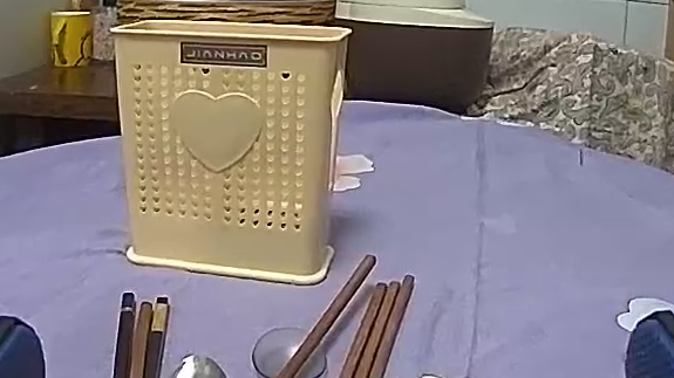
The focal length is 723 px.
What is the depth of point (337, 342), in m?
0.37
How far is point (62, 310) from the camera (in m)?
0.38
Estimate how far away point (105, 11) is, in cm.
134.3
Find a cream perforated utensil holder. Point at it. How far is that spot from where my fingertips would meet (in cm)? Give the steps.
Where the fingertips would meet: at (339, 313), depth ≈ 12.9 cm
Cream perforated utensil holder: at (230, 151), depth ≈ 42.7 cm
Forward = object depth − fingertip depth = 42.7 − 12.9 = 29.8 cm
Right of the fingertips ≈ -6.2 cm
Down from the fingertips ≈ -1.4 cm
Straight-line distance = √(forward² + right² + down²) = √(29.8² + (-6.2)² + (-1.4)²) = 30.5 cm
